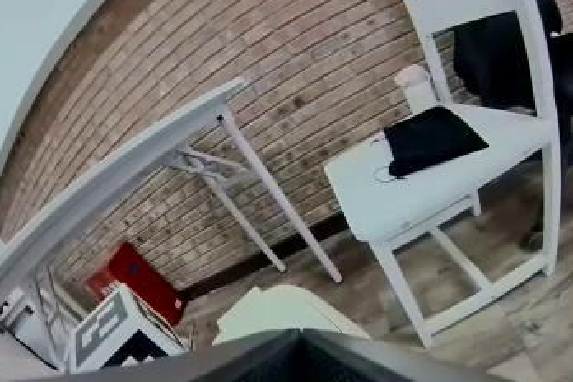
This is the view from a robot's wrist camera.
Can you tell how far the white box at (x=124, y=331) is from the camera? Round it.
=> 5 inches.
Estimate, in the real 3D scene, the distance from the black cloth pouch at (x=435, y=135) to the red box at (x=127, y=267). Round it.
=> 59 inches.
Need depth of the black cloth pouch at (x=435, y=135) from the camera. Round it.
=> 17 inches.
